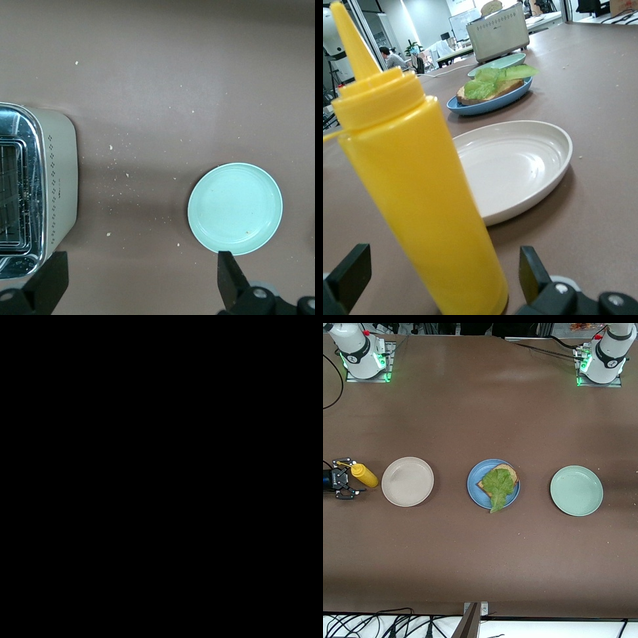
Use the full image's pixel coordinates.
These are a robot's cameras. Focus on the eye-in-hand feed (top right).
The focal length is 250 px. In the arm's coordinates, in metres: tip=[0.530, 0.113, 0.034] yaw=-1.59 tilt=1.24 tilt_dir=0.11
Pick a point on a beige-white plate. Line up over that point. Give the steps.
Beige-white plate: at (515, 164)
Where the gripper would land: (468, 287)
Gap right in the picture: about 0.063 m
Gap up in the picture: about 0.138 m
Picture right, in the arm's axes = (cos(yaw), sin(yaw)) = (cos(-1.59), sin(-1.59)) = (-0.019, -1.000)
Picture up, in the arm's axes = (-sin(yaw), cos(yaw)) = (1.000, -0.019)
Move = gap right * picture right + gap up * picture up = 0.063 * (-0.019, -1.000) + 0.138 * (1.000, -0.019) = (0.137, -0.066) m
Target = tip + move = (0.530, 0.113) + (0.137, -0.066) = (0.667, 0.047) m
Length of the move = sqrt(0.137^2 + (-0.066)^2) = 0.152 m
Lined up already (within 0.02 m)? 0.152 >= 0.02, so no
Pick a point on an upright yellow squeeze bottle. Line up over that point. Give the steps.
Upright yellow squeeze bottle: at (417, 184)
Where the gripper would land: (468, 287)
Gap right in the picture: about 0.017 m (measured parallel to the ground, though from here the point appears left of the landing spot)
Gap up in the picture: about -0.032 m (measured parallel to the ground, though from here the point appears above the landing spot)
Picture right, in the arm's axes = (cos(yaw), sin(yaw)) = (cos(-1.59), sin(-1.59)) = (-0.019, -1.000)
Picture up, in the arm's axes = (-sin(yaw), cos(yaw)) = (1.000, -0.019)
Move = gap right * picture right + gap up * picture up = 0.017 * (-0.019, -1.000) + (-0.032) * (1.000, -0.019) = (-0.032, -0.016) m
Target = tip + move = (0.530, 0.113) + (-0.032, -0.016) = (0.498, 0.097) m
Length of the move = sqrt((-0.032)^2 + (-0.016)^2) = 0.036 m
Lined up already (within 0.02 m)? 0.036 >= 0.02, so no
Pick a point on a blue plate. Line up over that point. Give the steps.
Blue plate: at (483, 105)
Where the gripper would land: (468, 287)
Gap right in the picture: about 0.048 m
Gap up in the picture: about 0.370 m
Picture right, in the arm's axes = (cos(yaw), sin(yaw)) = (cos(-1.59), sin(-1.59)) = (-0.019, -1.000)
Picture up, in the arm's axes = (-sin(yaw), cos(yaw)) = (1.000, -0.019)
Move = gap right * picture right + gap up * picture up = 0.048 * (-0.019, -1.000) + 0.370 * (1.000, -0.019) = (0.369, -0.055) m
Target = tip + move = (0.530, 0.113) + (0.369, -0.055) = (0.899, 0.058) m
Length of the move = sqrt(0.369^2 + (-0.055)^2) = 0.373 m
Lined up already (within 0.02 m)? 0.373 >= 0.02, so no
